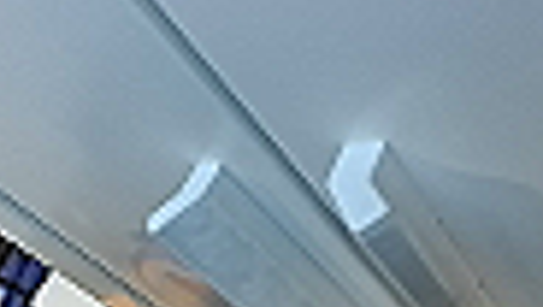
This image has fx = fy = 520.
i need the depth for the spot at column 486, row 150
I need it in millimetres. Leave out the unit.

117

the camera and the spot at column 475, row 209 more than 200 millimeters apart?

no

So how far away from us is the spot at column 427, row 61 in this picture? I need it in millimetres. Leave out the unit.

107

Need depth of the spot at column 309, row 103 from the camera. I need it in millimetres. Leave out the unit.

131

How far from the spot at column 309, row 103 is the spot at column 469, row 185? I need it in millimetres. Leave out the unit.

45

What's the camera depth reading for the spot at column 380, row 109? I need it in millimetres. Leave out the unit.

122

